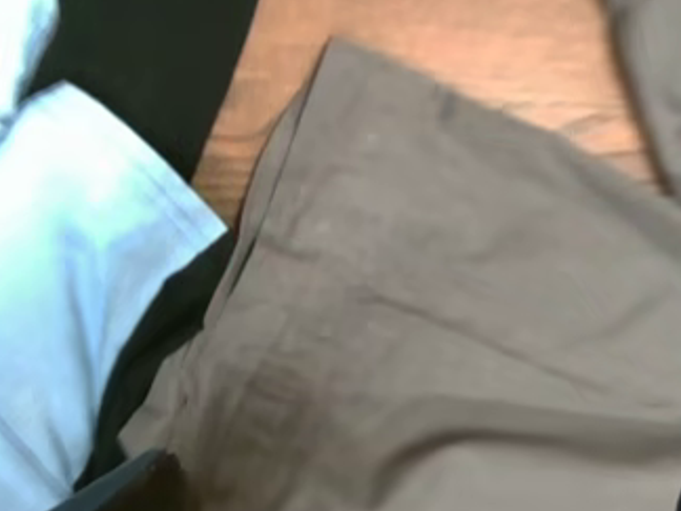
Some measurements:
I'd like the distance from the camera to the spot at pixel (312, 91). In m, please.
0.320 m
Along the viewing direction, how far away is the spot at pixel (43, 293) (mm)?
291 mm
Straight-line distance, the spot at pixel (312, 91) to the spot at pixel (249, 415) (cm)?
15.1 cm
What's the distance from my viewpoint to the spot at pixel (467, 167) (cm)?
32.3 cm
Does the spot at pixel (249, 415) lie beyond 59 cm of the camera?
no
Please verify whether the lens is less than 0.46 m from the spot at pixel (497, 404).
yes
